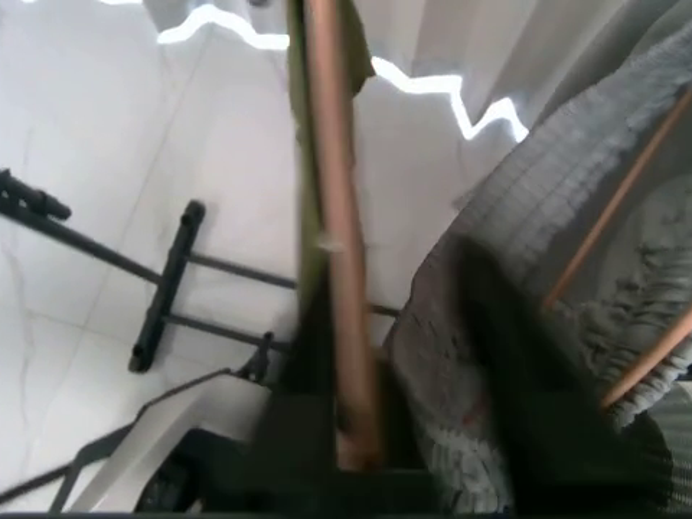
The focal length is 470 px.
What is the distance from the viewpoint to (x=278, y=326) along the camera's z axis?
108.5 centimetres

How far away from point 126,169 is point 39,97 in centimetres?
29.6

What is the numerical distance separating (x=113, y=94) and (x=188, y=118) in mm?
198

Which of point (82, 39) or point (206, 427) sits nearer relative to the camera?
point (206, 427)

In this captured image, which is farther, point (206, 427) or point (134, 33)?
point (134, 33)

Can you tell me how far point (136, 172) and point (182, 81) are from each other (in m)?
0.266

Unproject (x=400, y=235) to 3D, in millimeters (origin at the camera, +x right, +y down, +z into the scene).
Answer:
(135, -59, 1132)

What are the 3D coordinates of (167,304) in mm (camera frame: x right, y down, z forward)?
(-405, 104, 1078)

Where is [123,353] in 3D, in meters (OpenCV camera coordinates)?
(-0.501, 0.213, 1.066)

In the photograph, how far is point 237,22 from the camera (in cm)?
116.6

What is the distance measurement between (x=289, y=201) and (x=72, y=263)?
523 mm

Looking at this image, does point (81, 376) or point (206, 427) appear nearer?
point (206, 427)

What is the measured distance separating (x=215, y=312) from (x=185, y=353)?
11.4 cm

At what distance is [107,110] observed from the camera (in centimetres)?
118.0

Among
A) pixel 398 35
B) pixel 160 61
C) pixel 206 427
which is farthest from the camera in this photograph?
pixel 160 61

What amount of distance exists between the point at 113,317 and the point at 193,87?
1.987ft

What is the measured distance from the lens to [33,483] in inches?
38.30

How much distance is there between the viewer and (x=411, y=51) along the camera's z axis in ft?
3.453

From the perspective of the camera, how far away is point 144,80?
1200 mm

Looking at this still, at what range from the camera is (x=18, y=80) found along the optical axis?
1.189 m

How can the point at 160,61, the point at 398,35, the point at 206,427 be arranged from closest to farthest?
the point at 206,427 → the point at 398,35 → the point at 160,61

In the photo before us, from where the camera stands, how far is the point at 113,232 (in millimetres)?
1122

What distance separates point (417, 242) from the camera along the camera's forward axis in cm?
112.8
